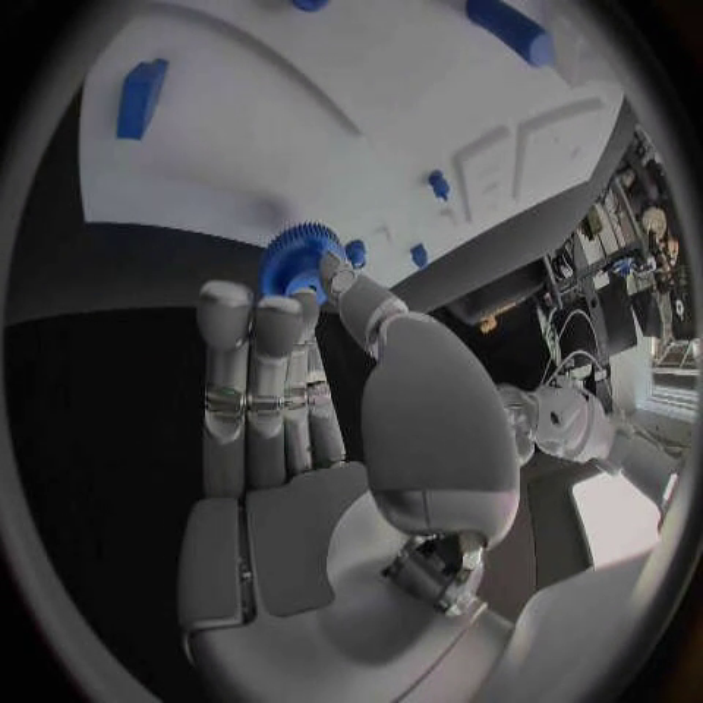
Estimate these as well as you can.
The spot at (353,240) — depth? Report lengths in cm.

19.3 cm, roughly.

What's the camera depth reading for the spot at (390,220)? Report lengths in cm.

Estimated at 17.8 cm.

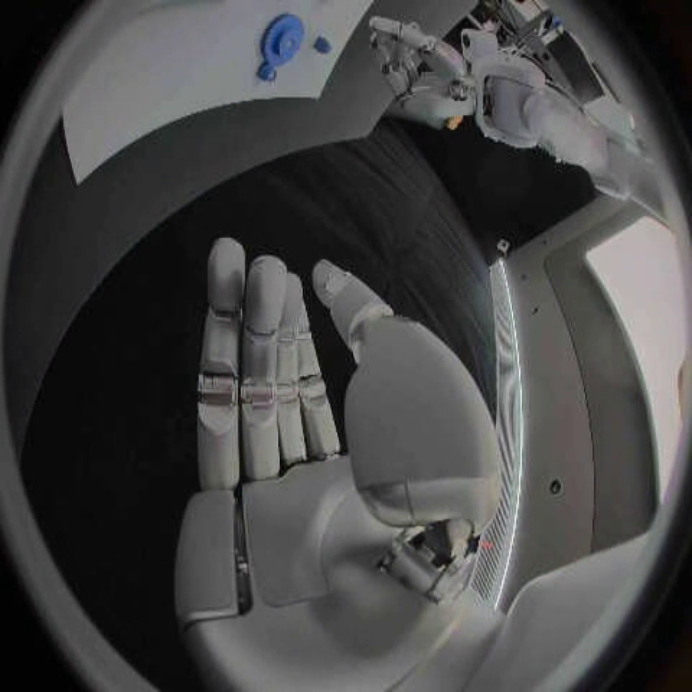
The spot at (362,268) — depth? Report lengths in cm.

85.1 cm, roughly.

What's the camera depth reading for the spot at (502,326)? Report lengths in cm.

Estimated at 172.8 cm.

